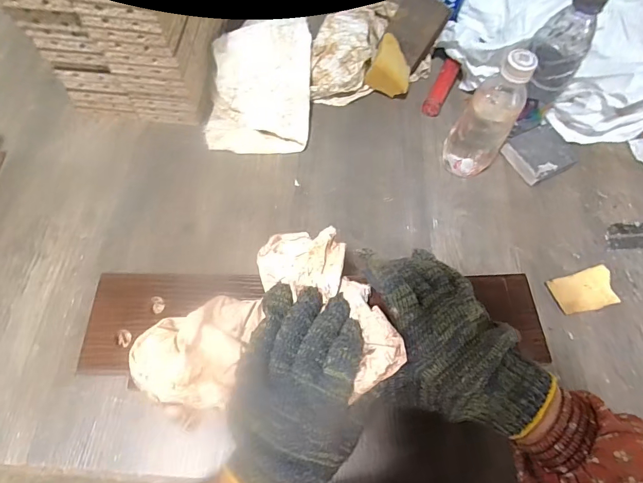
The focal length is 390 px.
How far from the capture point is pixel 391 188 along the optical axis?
0.52 metres

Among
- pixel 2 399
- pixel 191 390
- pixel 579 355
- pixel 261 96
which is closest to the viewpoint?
pixel 191 390

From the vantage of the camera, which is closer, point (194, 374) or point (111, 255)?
point (194, 374)

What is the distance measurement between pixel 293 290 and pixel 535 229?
1.168ft

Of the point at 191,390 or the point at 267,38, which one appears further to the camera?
the point at 267,38

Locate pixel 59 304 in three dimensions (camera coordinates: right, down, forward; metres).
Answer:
(-0.286, 0.069, 0.427)

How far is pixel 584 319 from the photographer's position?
448 millimetres

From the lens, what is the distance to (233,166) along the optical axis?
51.9 cm

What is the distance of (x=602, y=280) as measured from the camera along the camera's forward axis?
0.44 m

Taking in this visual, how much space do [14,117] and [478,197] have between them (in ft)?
2.06

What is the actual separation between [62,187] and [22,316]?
162 mm

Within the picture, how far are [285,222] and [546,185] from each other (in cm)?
35.8

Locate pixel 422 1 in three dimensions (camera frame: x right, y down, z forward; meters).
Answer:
(0.139, -0.333, 0.542)

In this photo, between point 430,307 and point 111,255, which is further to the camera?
point 111,255

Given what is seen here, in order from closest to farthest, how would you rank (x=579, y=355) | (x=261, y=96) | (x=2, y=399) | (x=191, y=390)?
(x=191, y=390)
(x=2, y=399)
(x=579, y=355)
(x=261, y=96)

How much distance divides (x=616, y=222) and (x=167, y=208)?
0.58 metres

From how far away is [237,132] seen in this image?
53.2 centimetres

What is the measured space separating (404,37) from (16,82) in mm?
558

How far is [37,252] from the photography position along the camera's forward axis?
45.1cm

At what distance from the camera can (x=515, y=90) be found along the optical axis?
418mm

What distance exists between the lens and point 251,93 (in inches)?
21.28

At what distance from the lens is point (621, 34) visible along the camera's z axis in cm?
54.3

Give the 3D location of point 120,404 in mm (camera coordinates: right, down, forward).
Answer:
(-201, 163, 390)
